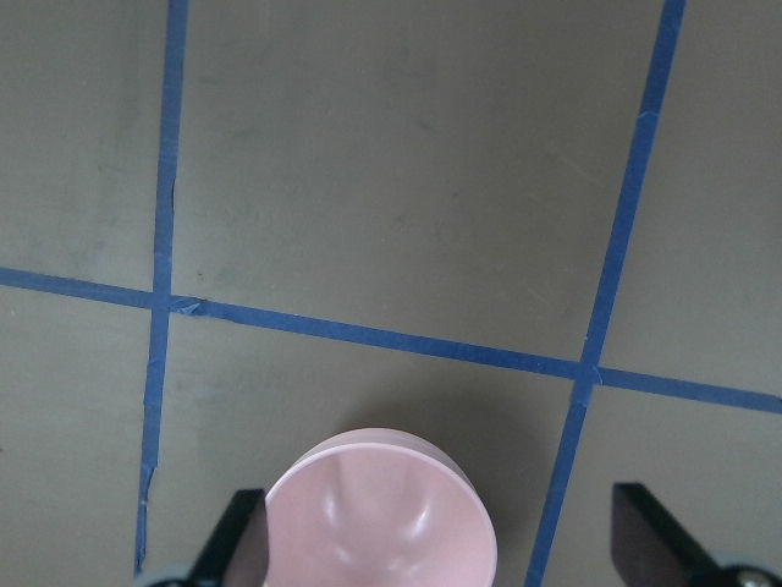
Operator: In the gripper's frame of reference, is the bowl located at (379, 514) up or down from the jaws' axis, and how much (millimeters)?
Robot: down by 86
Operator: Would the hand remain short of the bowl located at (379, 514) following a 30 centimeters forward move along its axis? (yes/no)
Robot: No.
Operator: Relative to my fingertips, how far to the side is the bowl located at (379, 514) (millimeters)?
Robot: left by 22
